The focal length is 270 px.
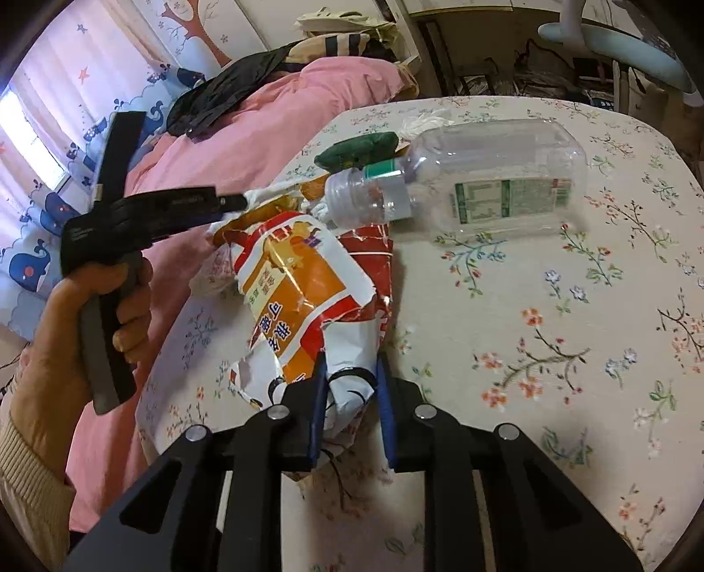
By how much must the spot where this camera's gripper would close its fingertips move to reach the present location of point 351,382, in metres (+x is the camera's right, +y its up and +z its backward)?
(-0.001, 0.003, 0.028)

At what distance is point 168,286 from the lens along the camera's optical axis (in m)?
0.237

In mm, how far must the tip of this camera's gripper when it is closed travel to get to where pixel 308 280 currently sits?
49

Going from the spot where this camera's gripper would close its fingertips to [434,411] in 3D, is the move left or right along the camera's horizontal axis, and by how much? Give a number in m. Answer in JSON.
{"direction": "right", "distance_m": 0.024}

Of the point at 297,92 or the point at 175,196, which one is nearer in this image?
the point at 175,196

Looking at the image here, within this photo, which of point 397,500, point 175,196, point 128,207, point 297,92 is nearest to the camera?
point 397,500

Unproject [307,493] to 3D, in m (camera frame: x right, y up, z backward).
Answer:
(-0.022, -0.098, -0.106)

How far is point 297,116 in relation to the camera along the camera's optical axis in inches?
14.32

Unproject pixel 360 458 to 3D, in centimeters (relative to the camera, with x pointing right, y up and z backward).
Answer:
(0.4, -7.6, -10.9)

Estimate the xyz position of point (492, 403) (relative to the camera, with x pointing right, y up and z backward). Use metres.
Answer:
(0.062, -0.047, -0.100)

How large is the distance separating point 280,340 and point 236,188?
0.256 metres

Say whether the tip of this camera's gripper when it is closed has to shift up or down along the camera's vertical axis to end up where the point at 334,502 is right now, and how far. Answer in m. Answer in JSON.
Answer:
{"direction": "down", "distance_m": 0.061}

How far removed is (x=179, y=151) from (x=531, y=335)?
0.696 metres

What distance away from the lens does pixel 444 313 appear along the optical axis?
0.134m

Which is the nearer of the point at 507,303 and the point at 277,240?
the point at 507,303

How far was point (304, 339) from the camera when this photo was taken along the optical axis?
0.122m

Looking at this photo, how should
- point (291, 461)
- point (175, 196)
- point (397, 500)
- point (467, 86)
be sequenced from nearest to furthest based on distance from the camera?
1. point (291, 461)
2. point (397, 500)
3. point (175, 196)
4. point (467, 86)

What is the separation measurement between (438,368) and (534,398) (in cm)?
4.9

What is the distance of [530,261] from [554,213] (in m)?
0.035

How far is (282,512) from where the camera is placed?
102 millimetres

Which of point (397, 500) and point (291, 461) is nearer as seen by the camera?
point (291, 461)

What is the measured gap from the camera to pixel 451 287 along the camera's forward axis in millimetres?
141

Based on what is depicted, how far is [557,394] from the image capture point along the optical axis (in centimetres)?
8.8

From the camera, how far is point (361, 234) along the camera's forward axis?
16.2 centimetres

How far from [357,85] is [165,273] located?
0.476 metres

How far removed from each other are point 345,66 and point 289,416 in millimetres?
662

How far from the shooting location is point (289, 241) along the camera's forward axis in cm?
14.5
